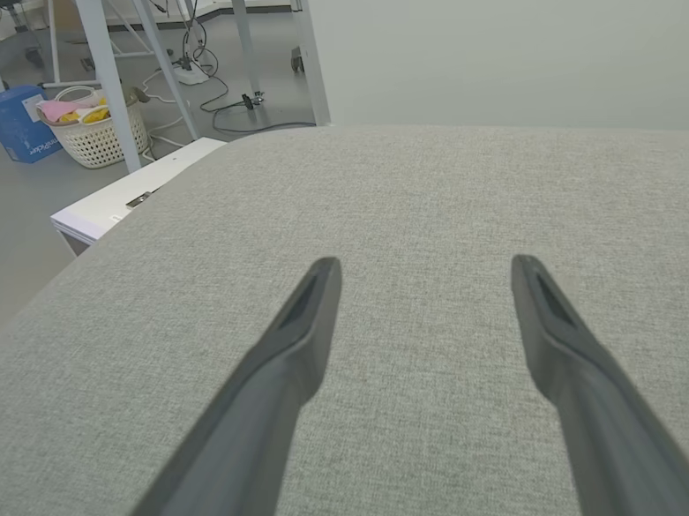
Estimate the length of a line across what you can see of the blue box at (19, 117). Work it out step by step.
Actual size ≈ 22.4 cm
Edges: (8, 89), (36, 160)
Size in the image = √((36 − 8)² + (160 − 89)²) = 76 px
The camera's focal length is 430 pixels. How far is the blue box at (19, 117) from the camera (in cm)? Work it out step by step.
Distance from the camera = focal length × actual size / size in the image = 430 × 22.4 / 76 = 126.7 cm
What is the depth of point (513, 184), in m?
0.316
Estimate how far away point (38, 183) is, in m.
1.288
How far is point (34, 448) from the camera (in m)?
0.190
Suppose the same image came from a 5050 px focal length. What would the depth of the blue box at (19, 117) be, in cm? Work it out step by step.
Distance from the camera = focal length × actual size / size in the image = 5050 × 22.4 / 76 = 1488.4 cm
